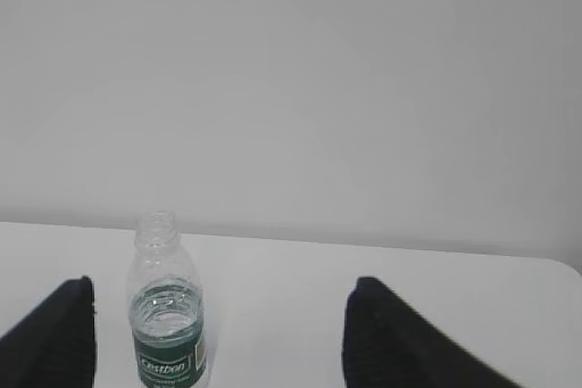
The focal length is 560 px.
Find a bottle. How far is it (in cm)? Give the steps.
Pixel: (164, 282)
Edge pixels: (128, 312), (203, 306)
Size in the image = sqrt((203 - 128)**2 + (312 - 306)**2) = 75 px
True size ~ 5.6 cm
Depth = focal length * true size / size in the image = 560 * 5.6 / 75 = 41.8 cm
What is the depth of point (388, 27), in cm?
49.8
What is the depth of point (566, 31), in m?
0.475
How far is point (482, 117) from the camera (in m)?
0.535
